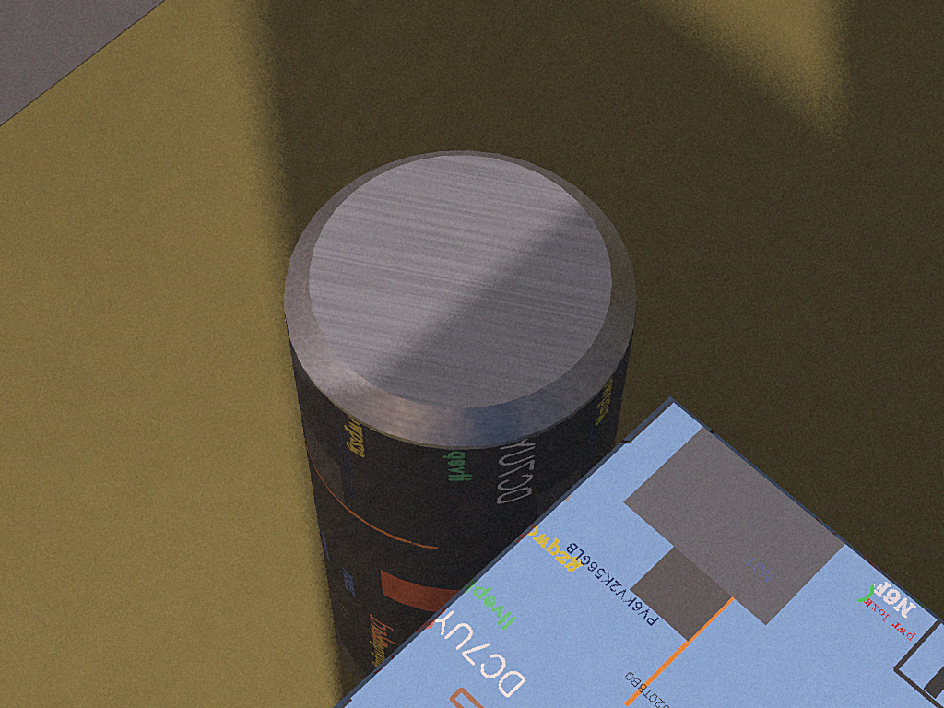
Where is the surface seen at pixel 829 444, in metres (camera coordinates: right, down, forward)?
(0.081, 0.021, 0.394)

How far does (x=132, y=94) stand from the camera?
445mm

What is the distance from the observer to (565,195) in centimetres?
26.4

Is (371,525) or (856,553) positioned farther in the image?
(371,525)

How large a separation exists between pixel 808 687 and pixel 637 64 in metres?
0.284

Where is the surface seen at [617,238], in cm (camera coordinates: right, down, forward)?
(2.2, -1.8, 26.4)

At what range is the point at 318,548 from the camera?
380 mm

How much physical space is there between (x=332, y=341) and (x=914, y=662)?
0.321ft

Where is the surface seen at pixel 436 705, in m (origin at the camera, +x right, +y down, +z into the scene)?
(-0.004, 0.038, 0.189)

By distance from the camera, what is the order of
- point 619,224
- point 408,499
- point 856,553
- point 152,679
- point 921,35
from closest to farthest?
point 856,553 → point 408,499 → point 152,679 → point 619,224 → point 921,35

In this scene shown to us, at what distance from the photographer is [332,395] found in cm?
25.0

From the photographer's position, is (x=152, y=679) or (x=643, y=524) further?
(x=152, y=679)

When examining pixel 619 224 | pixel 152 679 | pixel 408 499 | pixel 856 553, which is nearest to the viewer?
pixel 856 553

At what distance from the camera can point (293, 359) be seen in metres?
0.260

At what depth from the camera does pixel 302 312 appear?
25.5 cm

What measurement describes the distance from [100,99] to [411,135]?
81 mm

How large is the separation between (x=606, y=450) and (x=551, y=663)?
8.9cm

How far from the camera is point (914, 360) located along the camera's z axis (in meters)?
0.406

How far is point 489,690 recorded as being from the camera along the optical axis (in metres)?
0.190

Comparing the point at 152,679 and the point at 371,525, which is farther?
the point at 152,679

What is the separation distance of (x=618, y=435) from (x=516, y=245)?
0.468ft

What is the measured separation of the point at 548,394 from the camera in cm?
24.7
